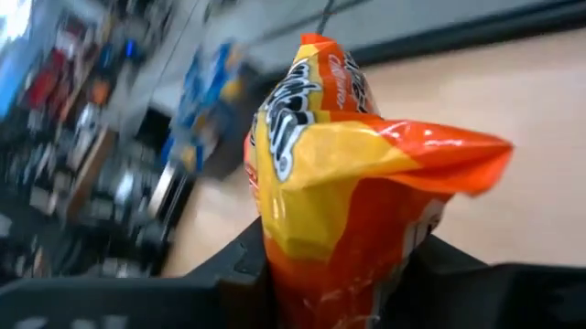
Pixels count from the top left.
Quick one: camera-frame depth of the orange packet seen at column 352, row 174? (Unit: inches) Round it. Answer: 2
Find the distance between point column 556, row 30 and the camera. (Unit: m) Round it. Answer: 0.24
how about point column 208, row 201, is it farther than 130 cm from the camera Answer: no
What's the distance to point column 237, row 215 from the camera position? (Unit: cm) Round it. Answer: 45
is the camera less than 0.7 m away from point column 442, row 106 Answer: yes
